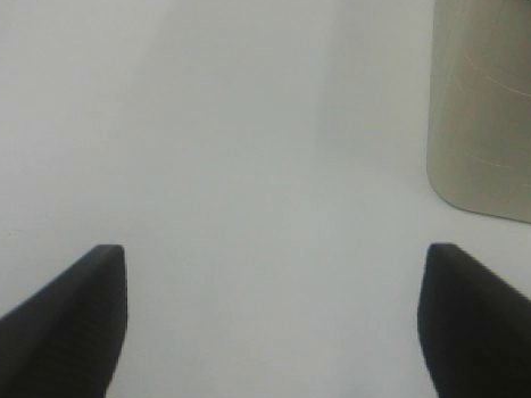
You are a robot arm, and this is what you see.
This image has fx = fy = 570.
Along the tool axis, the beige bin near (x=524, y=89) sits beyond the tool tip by 19 cm.
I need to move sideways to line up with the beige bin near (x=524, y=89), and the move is 14 cm right.
